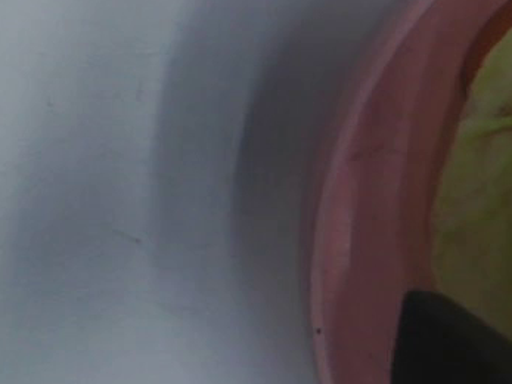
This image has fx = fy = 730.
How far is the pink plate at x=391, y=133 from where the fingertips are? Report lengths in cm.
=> 11.3
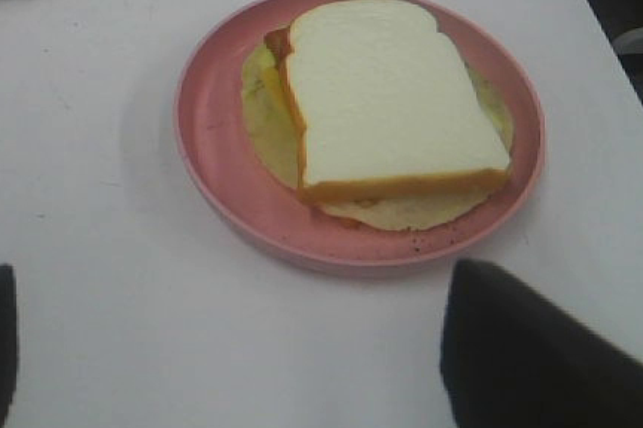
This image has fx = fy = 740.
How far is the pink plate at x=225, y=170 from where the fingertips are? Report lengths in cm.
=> 30.9
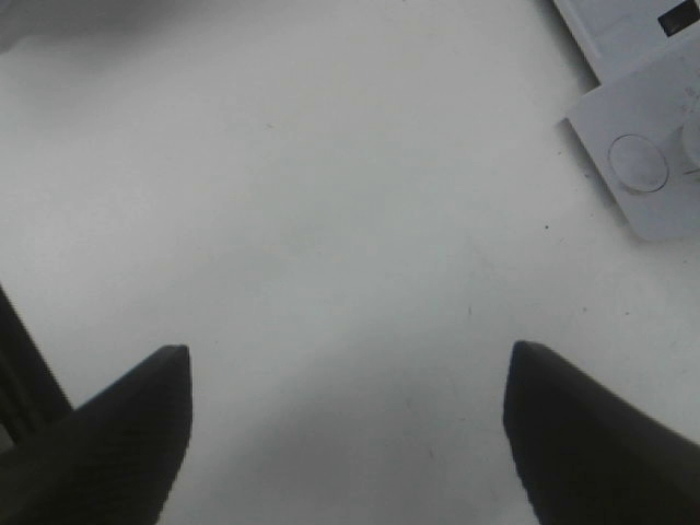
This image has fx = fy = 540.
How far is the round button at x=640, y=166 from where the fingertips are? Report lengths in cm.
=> 25.3
